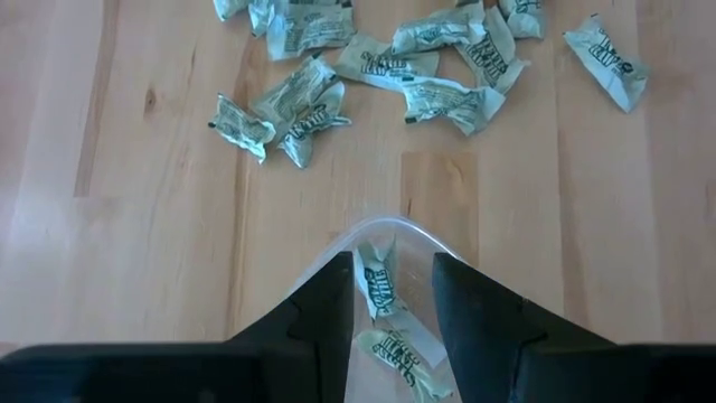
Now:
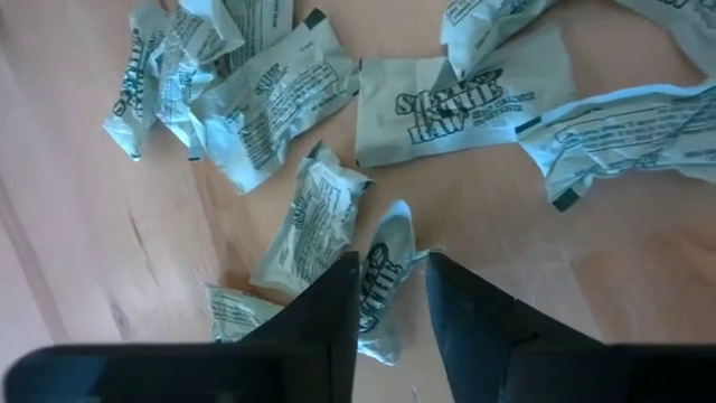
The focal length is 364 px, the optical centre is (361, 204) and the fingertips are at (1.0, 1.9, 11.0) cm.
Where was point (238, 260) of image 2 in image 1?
[245, 93]
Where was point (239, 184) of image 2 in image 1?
[272, 54]
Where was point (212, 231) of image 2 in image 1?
[239, 75]
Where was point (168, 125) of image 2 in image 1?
[250, 12]
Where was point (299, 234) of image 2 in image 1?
[288, 89]
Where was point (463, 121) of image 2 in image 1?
[386, 71]
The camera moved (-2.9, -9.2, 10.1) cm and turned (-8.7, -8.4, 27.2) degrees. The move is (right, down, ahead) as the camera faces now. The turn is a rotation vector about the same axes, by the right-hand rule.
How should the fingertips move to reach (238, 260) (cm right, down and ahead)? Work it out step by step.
In image 1: (245, 93)
Lens distortion: small
With the camera's turn undone = (245, 93) rotated by (8.7, 8.4, -27.2) degrees = (246, 93)
Disparity in y = 93 − 260 = -167 px
Pixels from centre = 93 − 204 = -111 px
Depth = (focal length × move down − pixels from centre × move ahead) / disparity = (364 × (-9.2) − (-111) × 10.1) / (-167) = (-3348.8 − (-1121.1)) / (-167) = -2227.7 / (-167) = 13.3 cm
Right of the camera = (x − centre x) × depth / focal length = (238 − 361) × 13.3 / 364 = -4.5 cm
Down from the camera = (y − centre y) × depth / focal length = (260 − 204) × 13.3 / 364 = 2.0 cm
Offset = (right, down, depth) − fingertips = (-4.5, 2.0, 13.3) − (1.0, 1.9, 11.0) = (-5.5, 0.1, 2.3) cm
Between the fingers? no
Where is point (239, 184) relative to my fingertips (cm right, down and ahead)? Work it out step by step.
In image 1: (272, 54)
Lens distortion: small
With the camera's turn undone = (272, 54) rotated by (8.7, 8.4, -27.2) degrees = (248, 42)
Disparity in y = 42 − 184 = -142 px
Pixels from centre = 42 − 204 = -162 px
Depth = (focal length × move down − pixels from centre × move ahead) / disparity = (364 × (-9.2) − (-162) × 10.1) / (-142) = (-3348.8 − (-1636.2)) / (-142) = -1712.6 / (-142) = 12.1 cm
Right of the camera = (x − centre x) × depth / focal length = (239 − 361) × 12.1 / 364 = -4.1 cm
Down from the camera = (y − centre y) × depth / focal length = (184 − 204) × 12.1 / 364 = -0.7 cm
Offset = (right, down, depth) − fingertips = (-4.1, -0.7, 12.1) − (1.0, 1.9, 11.0) = (-5.1, -2.6, 1.1) cm
Between the fingers? no
